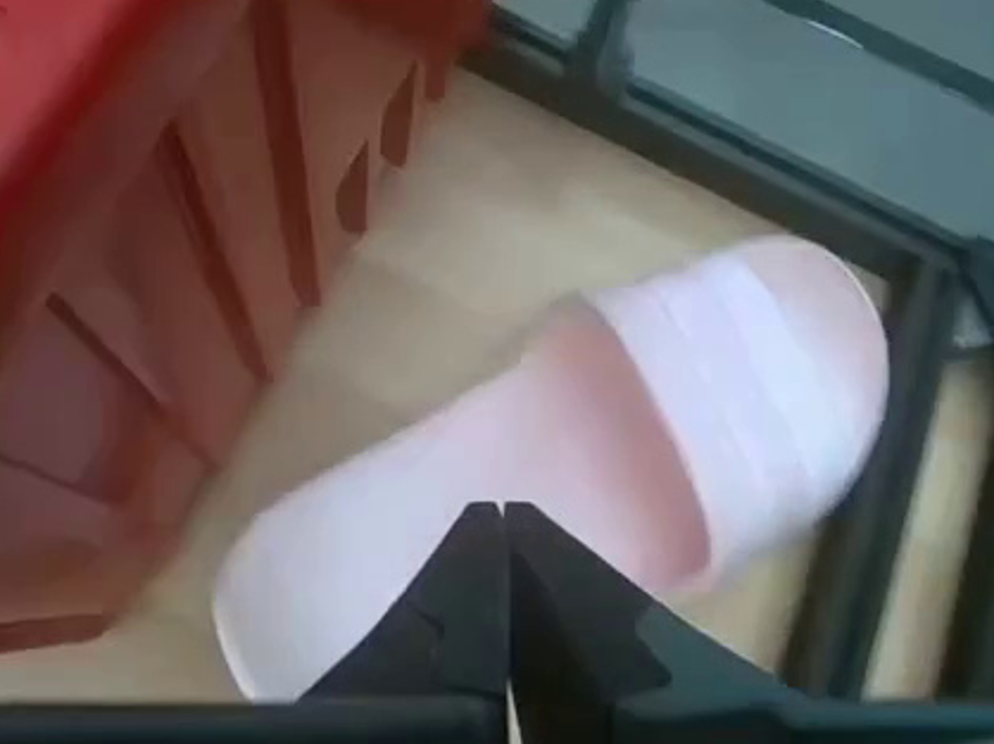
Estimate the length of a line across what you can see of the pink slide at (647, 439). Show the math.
Actual size ~ 22.1 cm
Opposite edges: (220, 580), (885, 362)
Size in the image = sqrt((885 - 220)**2 + (580 - 362)**2) = 700 px
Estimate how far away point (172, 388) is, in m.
0.166
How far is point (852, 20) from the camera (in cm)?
147.6
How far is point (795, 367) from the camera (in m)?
0.234
